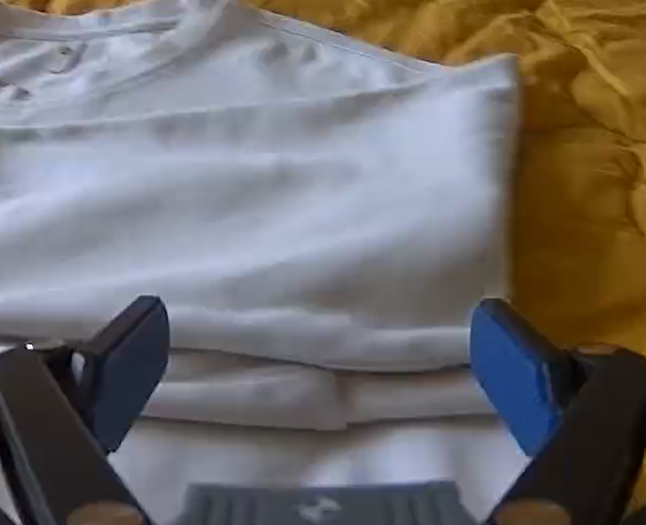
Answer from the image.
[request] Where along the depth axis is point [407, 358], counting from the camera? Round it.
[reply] 23 cm
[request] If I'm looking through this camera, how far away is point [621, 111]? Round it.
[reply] 37 cm
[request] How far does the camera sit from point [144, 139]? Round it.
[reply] 34 cm
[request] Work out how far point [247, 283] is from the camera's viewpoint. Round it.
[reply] 26 cm
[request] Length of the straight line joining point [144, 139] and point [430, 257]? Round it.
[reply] 16 cm
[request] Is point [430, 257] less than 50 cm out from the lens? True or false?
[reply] true
